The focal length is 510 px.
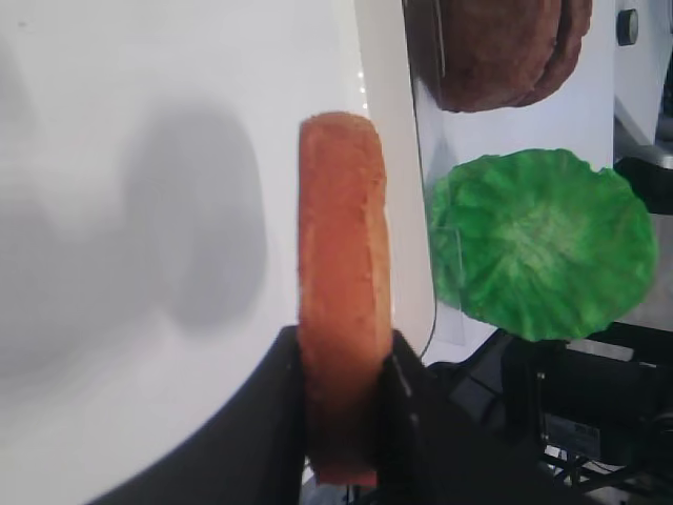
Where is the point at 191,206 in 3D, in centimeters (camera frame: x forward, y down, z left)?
(20.8, -0.9, 5.9)

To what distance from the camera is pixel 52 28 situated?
16.6cm

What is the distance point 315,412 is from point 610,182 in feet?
0.80

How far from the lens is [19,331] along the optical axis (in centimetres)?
16.7

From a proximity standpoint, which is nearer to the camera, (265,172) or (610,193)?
(265,172)

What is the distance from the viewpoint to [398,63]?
0.879ft

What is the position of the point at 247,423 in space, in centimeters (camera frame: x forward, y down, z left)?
(7.3, 2.7, 1.3)

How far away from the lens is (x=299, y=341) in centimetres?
9.6

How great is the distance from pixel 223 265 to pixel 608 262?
0.702 feet

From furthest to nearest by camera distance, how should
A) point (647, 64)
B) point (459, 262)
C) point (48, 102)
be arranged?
1. point (647, 64)
2. point (459, 262)
3. point (48, 102)

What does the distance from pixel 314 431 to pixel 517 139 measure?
0.39 m

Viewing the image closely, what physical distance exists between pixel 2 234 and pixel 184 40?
0.09 m

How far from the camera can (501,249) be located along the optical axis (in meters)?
0.32

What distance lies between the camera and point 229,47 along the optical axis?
8.39 inches

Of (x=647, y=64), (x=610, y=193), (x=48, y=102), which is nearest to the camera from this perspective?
(x=48, y=102)

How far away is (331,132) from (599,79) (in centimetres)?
59.5

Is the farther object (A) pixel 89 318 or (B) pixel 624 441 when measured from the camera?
(B) pixel 624 441

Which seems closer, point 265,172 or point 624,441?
point 265,172

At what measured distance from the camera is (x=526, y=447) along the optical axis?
0.51 m

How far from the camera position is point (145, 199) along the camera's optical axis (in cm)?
19.4

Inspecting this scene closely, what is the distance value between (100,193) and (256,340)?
0.316 ft

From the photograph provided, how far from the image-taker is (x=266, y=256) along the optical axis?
9.36 inches

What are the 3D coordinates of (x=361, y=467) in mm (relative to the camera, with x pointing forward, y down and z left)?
(99, 46, -4)
